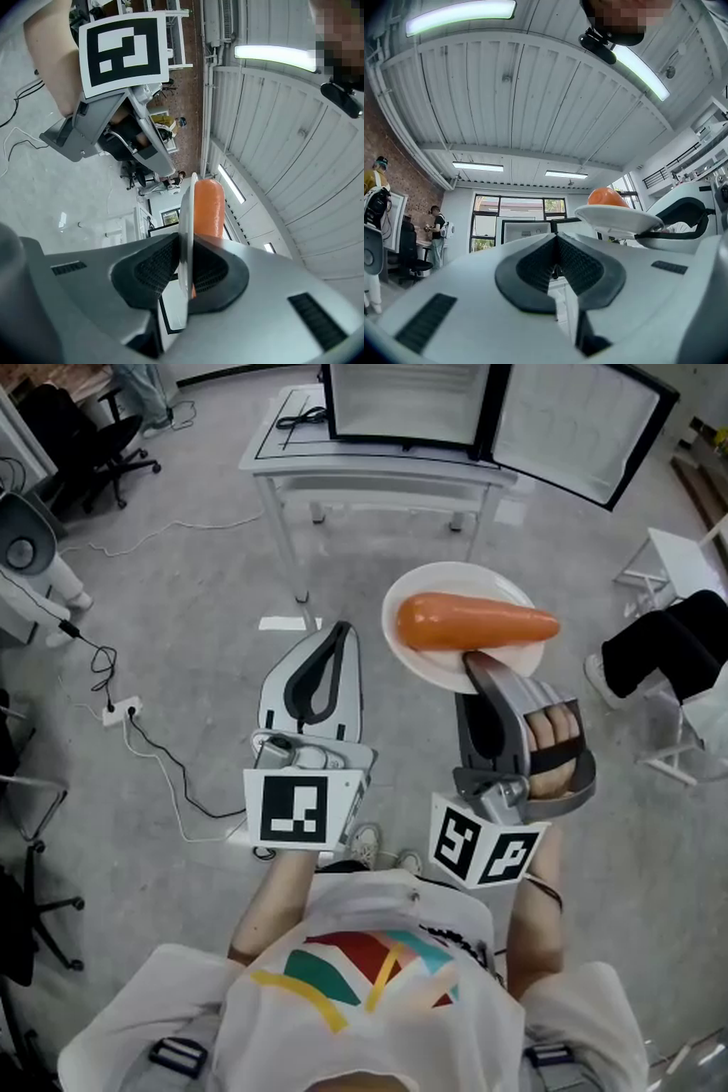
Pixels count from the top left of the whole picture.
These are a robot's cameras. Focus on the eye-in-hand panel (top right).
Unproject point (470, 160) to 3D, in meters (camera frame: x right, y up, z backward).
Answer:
(-1.987, 0.562, -2.502)

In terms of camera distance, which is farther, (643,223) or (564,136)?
(564,136)

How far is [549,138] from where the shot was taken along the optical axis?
2119mm

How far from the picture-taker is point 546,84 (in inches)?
47.78

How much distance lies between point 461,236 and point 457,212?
2.824 ft

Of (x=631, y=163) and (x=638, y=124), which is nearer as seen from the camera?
(x=638, y=124)

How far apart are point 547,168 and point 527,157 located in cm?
93.0

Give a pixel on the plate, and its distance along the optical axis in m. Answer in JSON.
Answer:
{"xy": [618, 217], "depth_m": 0.092}

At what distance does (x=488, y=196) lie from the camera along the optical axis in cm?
385.8

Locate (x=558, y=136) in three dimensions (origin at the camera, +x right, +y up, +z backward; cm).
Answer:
(24.6, 92.8, -208.9)

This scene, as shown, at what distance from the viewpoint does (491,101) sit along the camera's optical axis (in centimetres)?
134.7

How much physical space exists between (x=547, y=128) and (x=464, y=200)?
12.187 feet

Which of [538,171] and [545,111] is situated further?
[538,171]

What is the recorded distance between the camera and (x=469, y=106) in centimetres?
135.3

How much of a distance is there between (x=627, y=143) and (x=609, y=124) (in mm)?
906

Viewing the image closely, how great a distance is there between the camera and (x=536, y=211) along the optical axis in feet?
13.535

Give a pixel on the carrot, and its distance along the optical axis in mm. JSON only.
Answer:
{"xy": [607, 197], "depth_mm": 105}

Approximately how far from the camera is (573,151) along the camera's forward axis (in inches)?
97.49

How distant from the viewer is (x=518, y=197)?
13.597 feet
